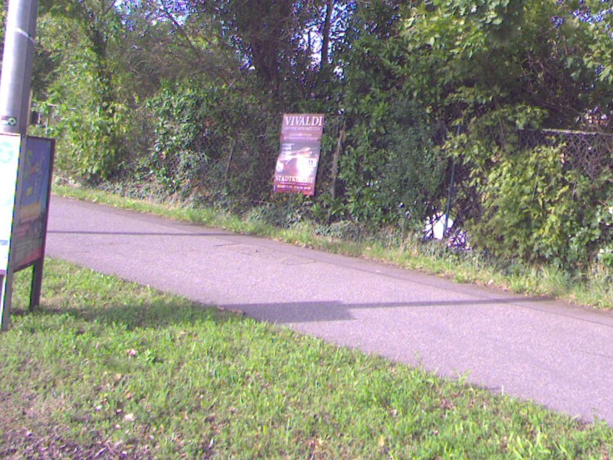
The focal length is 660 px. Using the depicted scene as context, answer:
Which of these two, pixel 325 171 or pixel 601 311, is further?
pixel 325 171

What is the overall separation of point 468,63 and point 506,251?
2279 millimetres

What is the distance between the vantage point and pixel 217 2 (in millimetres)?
10354

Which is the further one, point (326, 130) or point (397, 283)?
point (326, 130)

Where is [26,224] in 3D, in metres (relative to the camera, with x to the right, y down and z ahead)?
(-1.84, -0.05, 4.89)

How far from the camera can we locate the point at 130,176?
13.1m

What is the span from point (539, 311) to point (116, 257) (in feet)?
15.0

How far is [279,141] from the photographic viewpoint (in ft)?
34.6

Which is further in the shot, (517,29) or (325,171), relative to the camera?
(325,171)

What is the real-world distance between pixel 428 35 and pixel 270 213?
413cm

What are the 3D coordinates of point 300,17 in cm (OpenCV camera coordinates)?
(-7, -294, 948)

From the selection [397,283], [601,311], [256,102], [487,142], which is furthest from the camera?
[256,102]

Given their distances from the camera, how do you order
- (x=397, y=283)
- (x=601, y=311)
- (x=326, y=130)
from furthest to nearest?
1. (x=326, y=130)
2. (x=397, y=283)
3. (x=601, y=311)

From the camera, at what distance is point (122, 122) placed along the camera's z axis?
42.3 ft

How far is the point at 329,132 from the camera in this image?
10059mm

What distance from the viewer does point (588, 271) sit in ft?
23.2

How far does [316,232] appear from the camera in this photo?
9.79m

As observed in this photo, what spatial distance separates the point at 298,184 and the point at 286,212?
46 cm

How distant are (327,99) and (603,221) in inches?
203

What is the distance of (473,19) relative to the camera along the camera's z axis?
3918 millimetres

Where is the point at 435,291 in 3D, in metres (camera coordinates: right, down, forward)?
(1.37, 0.63, 6.96)

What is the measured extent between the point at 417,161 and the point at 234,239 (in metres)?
2.79

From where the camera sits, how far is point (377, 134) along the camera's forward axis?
30.9ft
